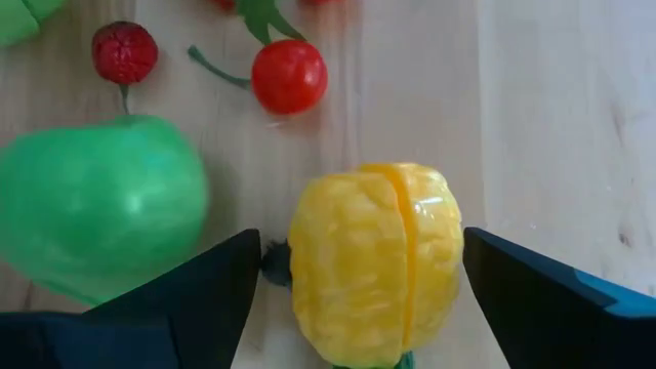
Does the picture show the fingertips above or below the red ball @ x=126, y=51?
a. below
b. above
a
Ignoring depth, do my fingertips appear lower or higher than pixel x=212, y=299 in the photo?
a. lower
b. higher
b
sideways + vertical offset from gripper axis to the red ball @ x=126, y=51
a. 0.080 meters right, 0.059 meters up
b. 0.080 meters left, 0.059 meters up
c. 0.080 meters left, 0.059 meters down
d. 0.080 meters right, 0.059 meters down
b
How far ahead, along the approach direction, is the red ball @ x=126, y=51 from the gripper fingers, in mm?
25 millimeters.
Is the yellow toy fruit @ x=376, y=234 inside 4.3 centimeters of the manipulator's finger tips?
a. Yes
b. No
a
